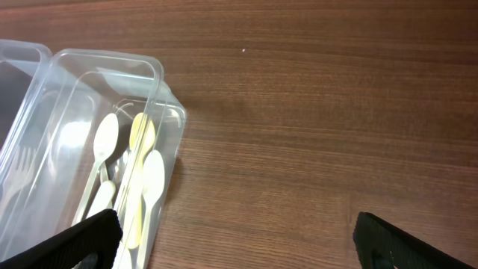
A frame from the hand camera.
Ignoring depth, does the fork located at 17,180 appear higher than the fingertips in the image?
yes

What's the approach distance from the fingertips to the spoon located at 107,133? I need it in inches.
8.0

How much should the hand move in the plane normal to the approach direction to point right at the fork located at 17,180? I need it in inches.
left 9.0, down 3.0

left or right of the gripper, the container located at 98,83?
left

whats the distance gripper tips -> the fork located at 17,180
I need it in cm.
27.7

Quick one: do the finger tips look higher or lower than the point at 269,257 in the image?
higher

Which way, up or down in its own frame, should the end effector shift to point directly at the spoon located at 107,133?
down

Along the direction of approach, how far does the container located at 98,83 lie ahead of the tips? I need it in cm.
22.3

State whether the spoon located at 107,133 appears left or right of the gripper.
left

